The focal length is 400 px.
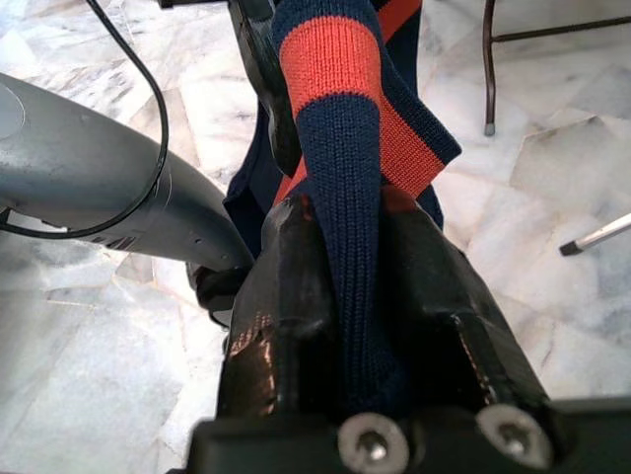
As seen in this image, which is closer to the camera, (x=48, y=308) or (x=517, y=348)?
(x=517, y=348)

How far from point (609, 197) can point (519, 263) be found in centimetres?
26.4

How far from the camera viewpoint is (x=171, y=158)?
30.5cm

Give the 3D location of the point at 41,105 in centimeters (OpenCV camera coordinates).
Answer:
(-16.7, -7.6, 23.6)

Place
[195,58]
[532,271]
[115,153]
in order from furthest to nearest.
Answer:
[195,58]
[532,271]
[115,153]

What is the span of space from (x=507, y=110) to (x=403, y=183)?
3.448 ft

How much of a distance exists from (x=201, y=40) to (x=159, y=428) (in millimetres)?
1059

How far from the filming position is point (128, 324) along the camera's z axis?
0.826m

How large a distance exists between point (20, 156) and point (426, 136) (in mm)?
232

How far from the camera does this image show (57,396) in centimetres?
77.5

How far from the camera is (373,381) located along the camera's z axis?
0.208 feet

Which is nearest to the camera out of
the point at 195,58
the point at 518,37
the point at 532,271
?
the point at 532,271

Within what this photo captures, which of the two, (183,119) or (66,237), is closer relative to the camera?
(66,237)

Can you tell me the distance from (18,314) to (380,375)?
105.2 centimetres

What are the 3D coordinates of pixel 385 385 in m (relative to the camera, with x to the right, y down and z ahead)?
(0.011, 0.025, 0.063)

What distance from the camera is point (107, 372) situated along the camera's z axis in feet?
2.574

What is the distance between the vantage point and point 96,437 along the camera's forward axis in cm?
73.4

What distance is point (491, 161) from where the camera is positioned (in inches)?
36.57

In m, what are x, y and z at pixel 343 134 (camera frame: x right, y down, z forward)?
(0.005, -0.017, 0.071)

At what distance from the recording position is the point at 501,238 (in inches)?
33.01

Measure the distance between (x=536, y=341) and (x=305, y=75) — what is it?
0.825 meters

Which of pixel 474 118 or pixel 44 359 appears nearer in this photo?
pixel 44 359

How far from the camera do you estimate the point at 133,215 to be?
0.283 metres
